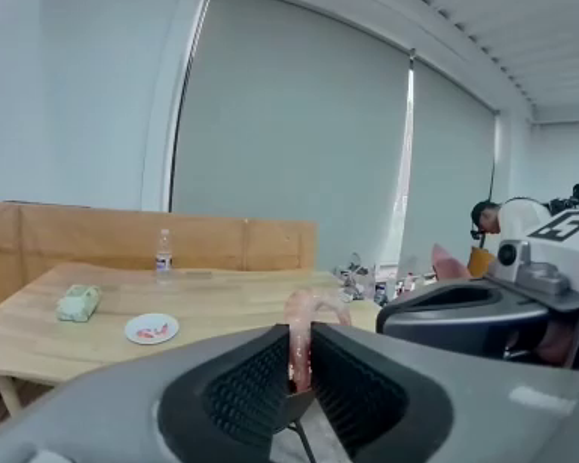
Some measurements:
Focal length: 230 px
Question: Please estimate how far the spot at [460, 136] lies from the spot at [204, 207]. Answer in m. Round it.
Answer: 2.7

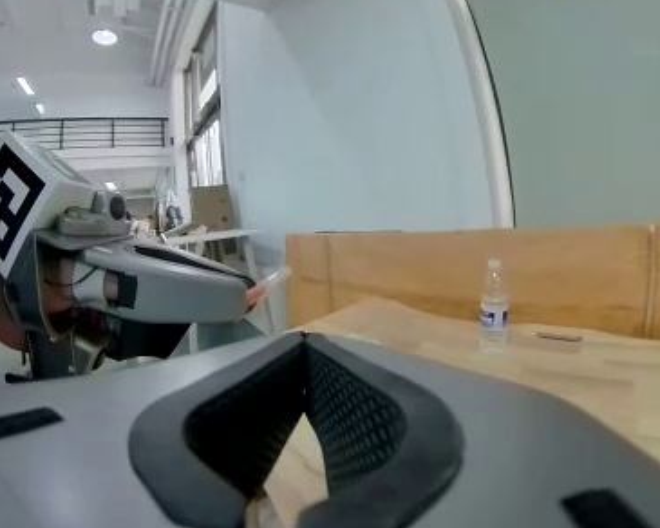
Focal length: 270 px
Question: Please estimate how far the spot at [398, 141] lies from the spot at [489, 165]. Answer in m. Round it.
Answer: 0.4

